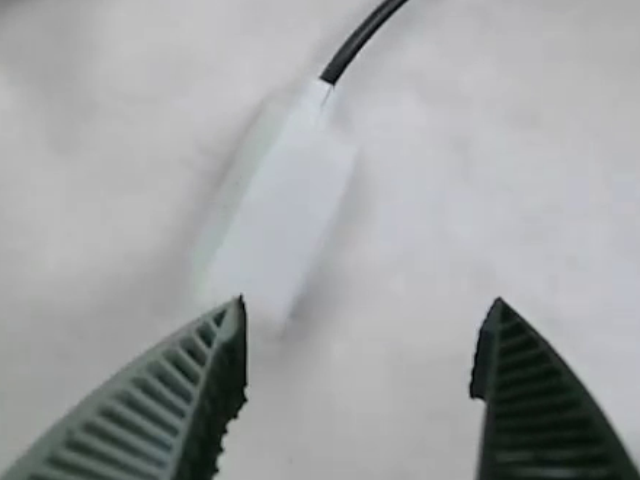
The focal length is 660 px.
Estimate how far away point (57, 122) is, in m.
0.17
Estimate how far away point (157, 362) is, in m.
0.11
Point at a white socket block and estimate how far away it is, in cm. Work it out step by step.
Location: (278, 202)
Endpoints: (224, 180), (331, 226)
Apparent span = sqrt((331 - 224)^2 + (226 - 180)^2) = 116 px
Real span: about 3.1 cm
Distance = focal length * real span / apparent span = 660 * 3.1 / 116 = 17.6 cm
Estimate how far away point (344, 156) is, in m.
0.17
